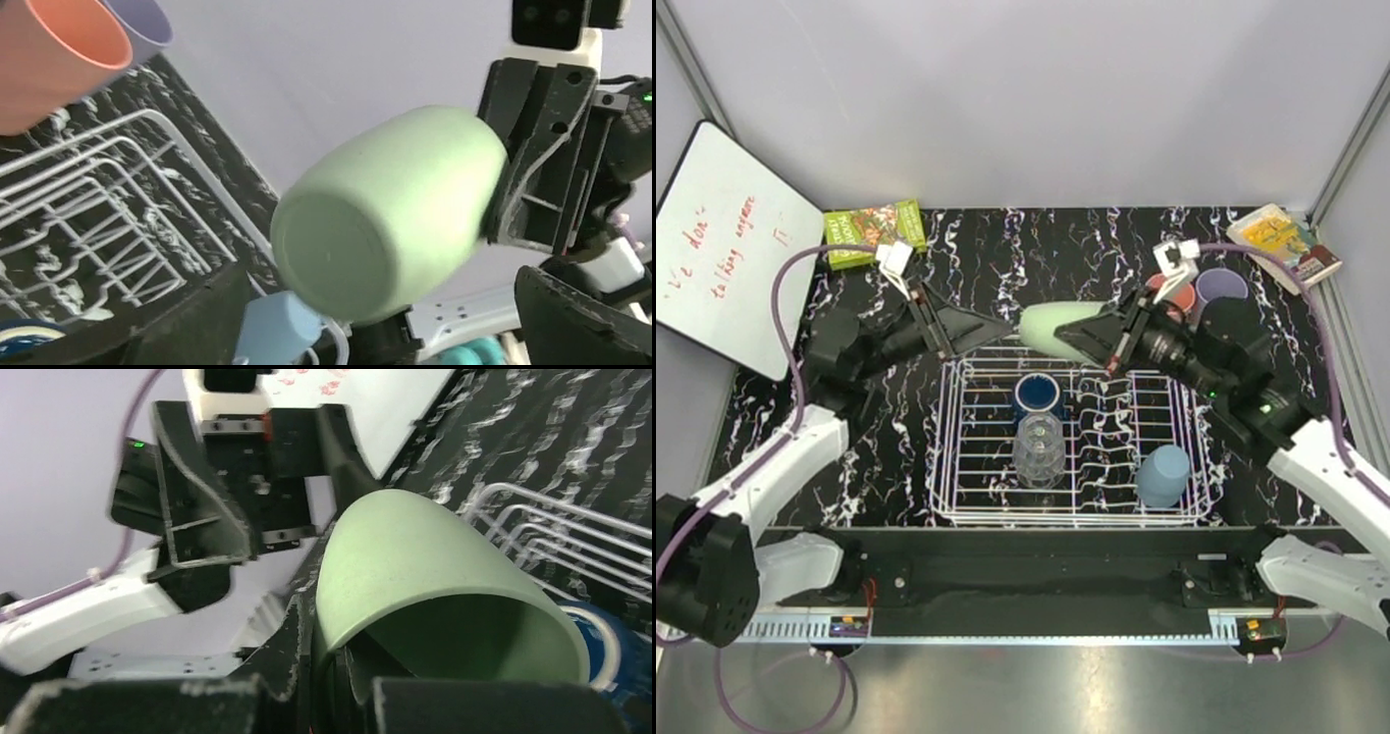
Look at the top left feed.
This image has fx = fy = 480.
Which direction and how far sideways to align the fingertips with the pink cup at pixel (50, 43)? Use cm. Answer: 24.6 left
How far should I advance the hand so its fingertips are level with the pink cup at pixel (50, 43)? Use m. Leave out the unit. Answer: 0.233
